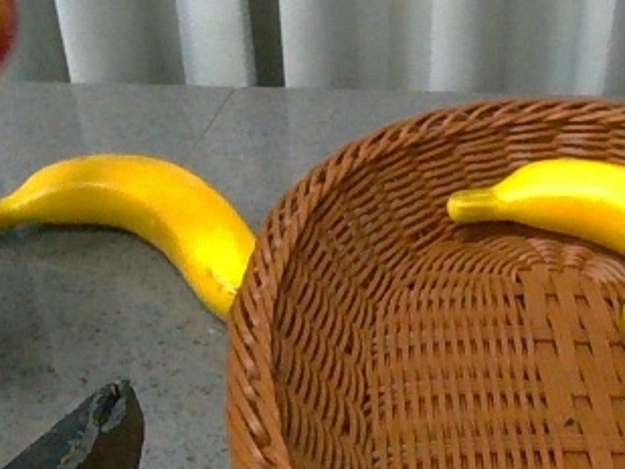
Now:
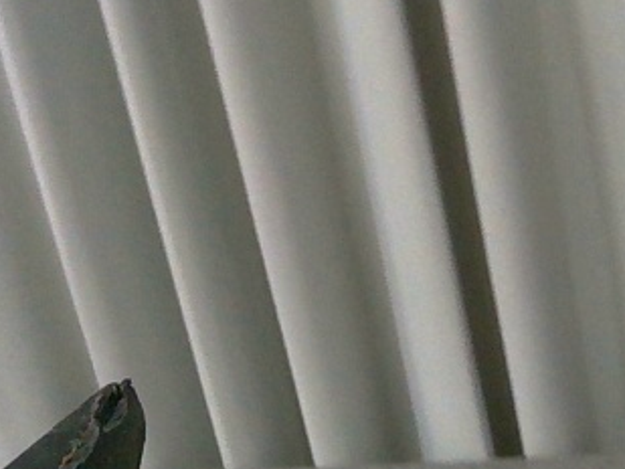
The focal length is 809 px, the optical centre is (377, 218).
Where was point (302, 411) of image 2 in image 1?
[60, 24]
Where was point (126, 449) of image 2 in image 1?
on the gripper
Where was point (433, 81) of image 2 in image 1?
out of view
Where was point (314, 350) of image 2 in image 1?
out of view
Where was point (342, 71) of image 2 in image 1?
out of view
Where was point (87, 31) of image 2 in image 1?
out of view
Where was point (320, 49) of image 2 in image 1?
out of view
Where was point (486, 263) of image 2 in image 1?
out of view
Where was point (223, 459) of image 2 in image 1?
out of view
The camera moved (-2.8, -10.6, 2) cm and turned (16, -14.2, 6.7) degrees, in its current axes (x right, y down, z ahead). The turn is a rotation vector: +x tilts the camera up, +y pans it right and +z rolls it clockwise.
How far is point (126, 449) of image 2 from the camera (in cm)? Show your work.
Same point in image 1: it moves with the camera, so can't triangulate
Depth ~ 9.3 cm
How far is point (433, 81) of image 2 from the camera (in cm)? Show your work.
Same point in image 1: out of view, so can't triangulate
Depth ~ 56.6 cm
